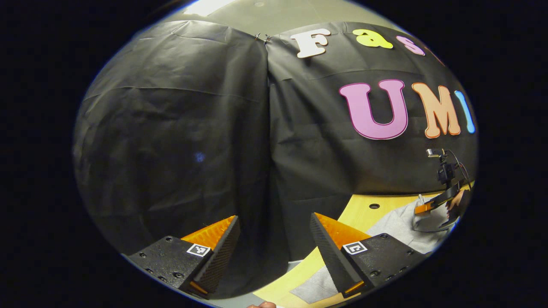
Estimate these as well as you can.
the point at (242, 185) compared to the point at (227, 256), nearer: the point at (227, 256)
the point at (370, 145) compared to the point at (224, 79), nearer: the point at (224, 79)
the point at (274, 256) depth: 652 mm
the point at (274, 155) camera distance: 723 mm
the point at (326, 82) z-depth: 572 mm
